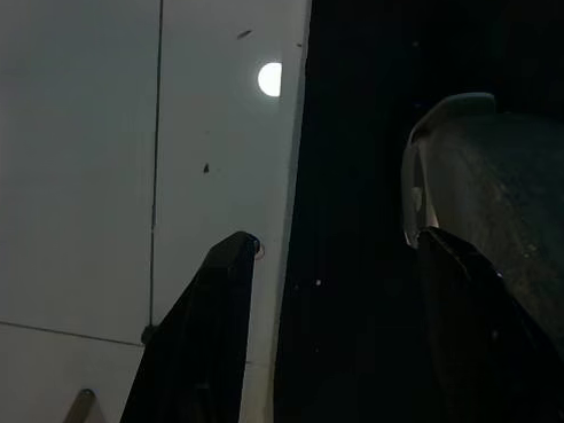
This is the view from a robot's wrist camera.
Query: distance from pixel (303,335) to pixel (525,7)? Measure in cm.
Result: 54.8 centimetres
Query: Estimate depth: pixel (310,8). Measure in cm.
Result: 56.9 centimetres
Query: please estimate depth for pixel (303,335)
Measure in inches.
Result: 28.7 inches
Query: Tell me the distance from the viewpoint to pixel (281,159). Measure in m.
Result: 0.643 metres
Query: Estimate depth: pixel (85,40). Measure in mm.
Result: 620 millimetres
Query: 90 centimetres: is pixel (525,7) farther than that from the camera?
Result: No
